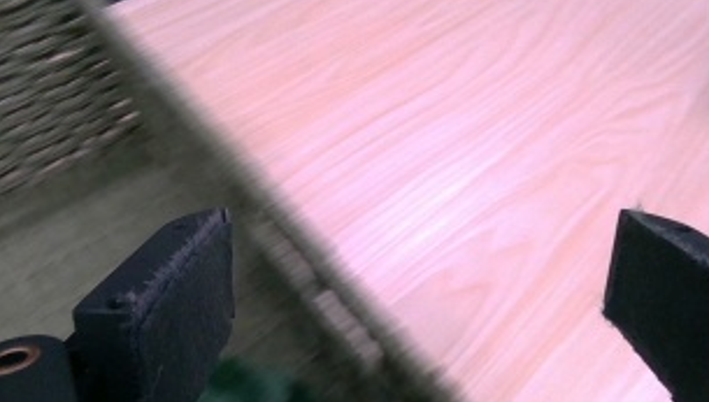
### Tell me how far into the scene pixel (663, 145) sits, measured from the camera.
13.7in

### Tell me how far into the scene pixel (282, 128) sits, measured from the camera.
13.6in

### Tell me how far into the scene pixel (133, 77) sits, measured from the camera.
9.7in

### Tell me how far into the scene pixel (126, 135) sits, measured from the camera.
12.9in

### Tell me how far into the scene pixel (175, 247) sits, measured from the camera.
3.1in

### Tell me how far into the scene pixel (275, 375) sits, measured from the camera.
9.1in

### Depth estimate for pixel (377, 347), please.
5.8in

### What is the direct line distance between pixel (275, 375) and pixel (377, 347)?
4.0in

